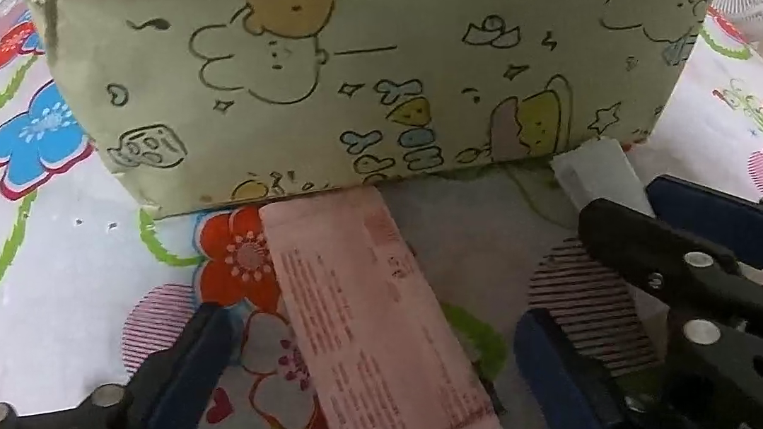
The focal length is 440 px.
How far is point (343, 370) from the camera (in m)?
0.103
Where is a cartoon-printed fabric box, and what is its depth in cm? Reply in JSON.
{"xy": [367, 9], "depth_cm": 8.6}
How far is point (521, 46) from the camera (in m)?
0.103
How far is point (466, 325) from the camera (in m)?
0.120
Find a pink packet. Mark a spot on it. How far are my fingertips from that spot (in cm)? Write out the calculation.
Where the fingertips would meet: at (369, 305), depth ~ 13.1 cm
Pink packet: at (402, 398), depth ~ 9.8 cm
Ahead = object depth - fingertip depth = 9.8 - 13.1 = -3.3 cm
Right of the fingertips ~ 0.8 cm
Down from the fingertips ~ 1.6 cm
Total distance = sqrt(ahead**2 + right**2 + down**2) = sqrt((-3.3)**2 + 0.8**2 + 1.6**2) = 3.8 cm
